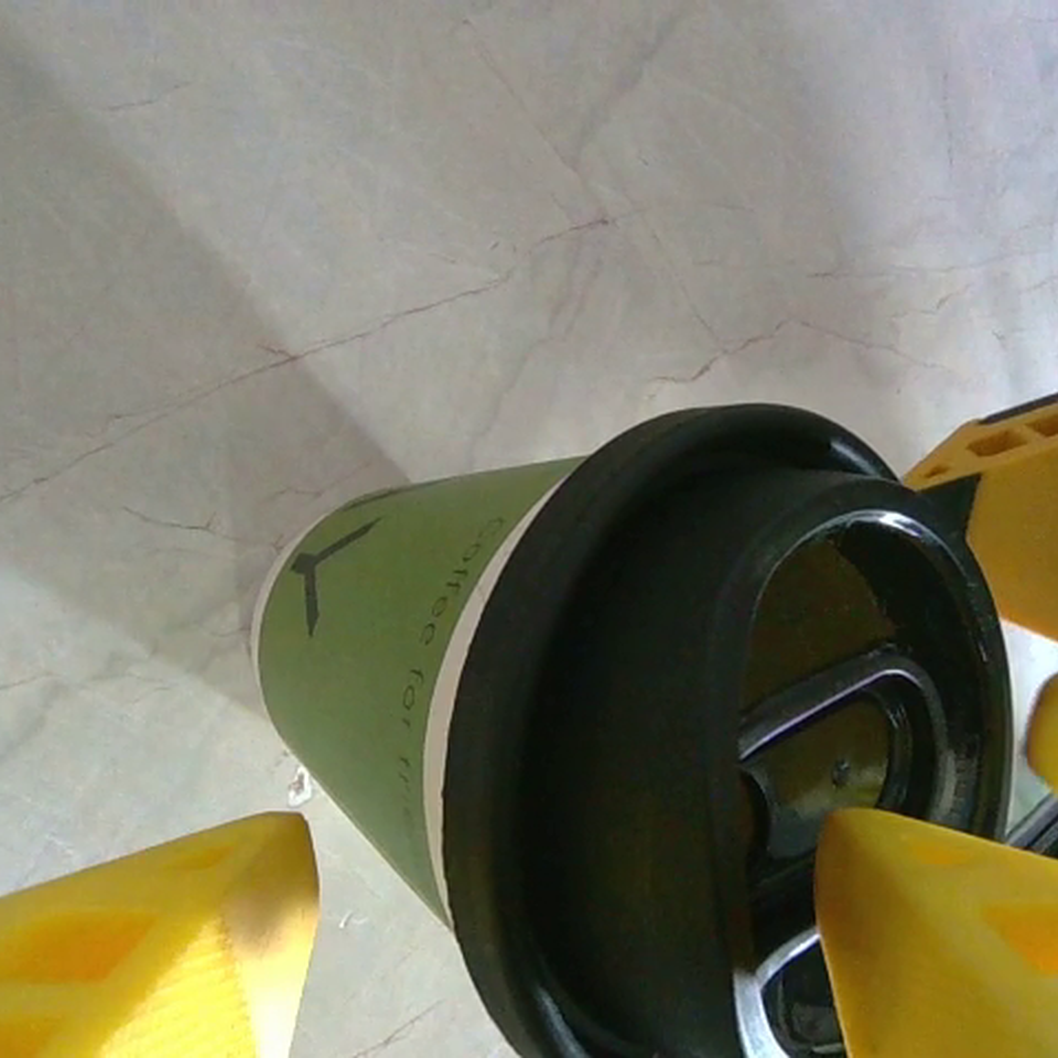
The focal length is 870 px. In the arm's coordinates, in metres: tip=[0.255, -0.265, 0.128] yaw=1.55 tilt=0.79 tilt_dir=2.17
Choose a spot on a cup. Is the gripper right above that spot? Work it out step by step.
Cup: pixel (395, 640)
Where the gripper would land: (563, 859)
Offset right in the image ≈ -0.001 m
Offset up in the image ≈ 0.021 m
Image right, in the arm's axes = (cos(yaw), sin(yaw)) = (cos(1.55), sin(1.55)) = (0.021, 1.000)
Image up, in the arm's axes = (-sin(yaw), cos(yaw)) = (-1.000, 0.021)
Move = offset right × image right + offset up × image up = -0.001 × (0.021, 1.000) + 0.021 × (-1.000, 0.021) = (-0.021, -0.001) m
Goal = tip + move = (0.255, -0.265) + (-0.021, -0.001) = (0.234, -0.266) m
Length of the move = √((-0.021)² + (-0.001)²) = 0.021 m
Lined up (within 0.02 m)? 0.021 ≥ 0.02, so no
